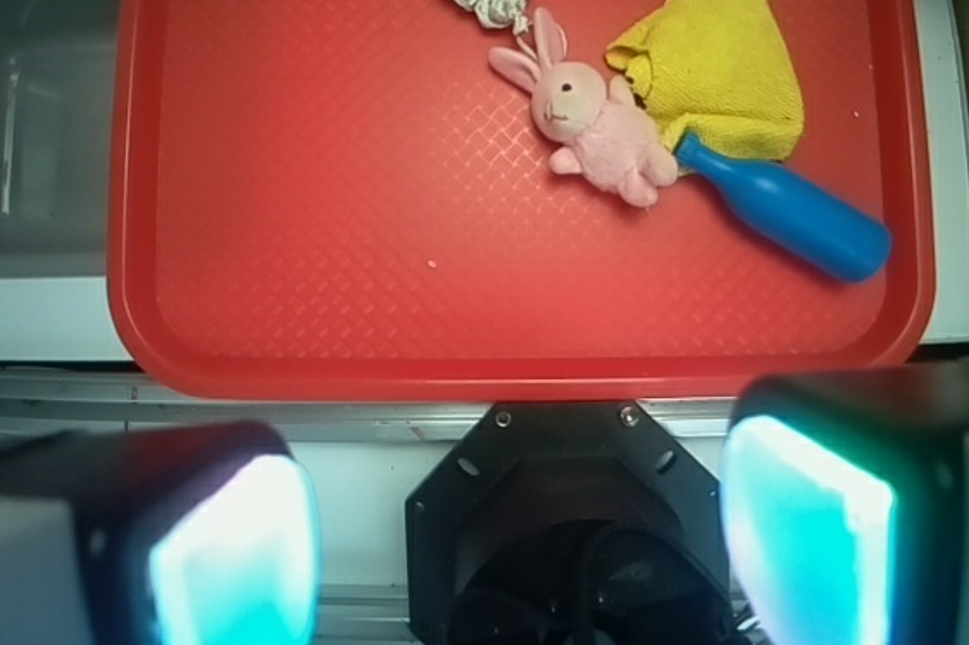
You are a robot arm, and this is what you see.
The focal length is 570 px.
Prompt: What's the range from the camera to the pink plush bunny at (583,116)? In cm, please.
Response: 25 cm.

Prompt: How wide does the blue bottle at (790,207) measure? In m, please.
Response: 0.03 m.

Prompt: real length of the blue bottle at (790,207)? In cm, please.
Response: 12 cm.

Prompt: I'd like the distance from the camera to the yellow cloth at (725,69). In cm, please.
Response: 27 cm.

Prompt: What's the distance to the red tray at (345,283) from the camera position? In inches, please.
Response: 11 in.

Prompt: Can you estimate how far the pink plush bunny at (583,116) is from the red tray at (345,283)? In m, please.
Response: 0.14 m.

